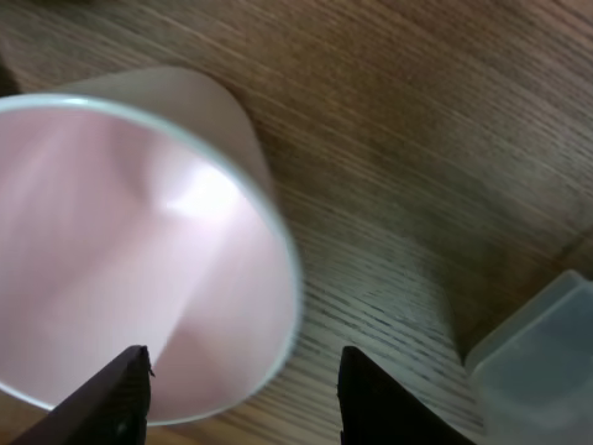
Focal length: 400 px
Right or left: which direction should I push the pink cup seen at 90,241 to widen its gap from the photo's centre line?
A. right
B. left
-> B
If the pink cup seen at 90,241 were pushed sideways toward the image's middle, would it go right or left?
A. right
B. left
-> A
